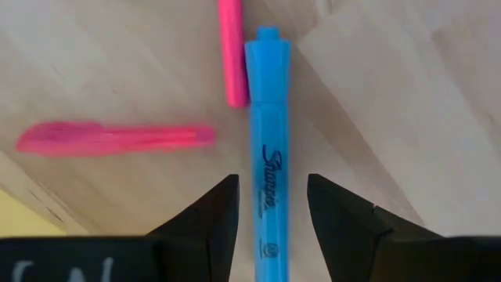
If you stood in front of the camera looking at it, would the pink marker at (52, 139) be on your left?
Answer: No.
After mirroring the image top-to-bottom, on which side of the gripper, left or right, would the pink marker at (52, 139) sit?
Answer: Left.
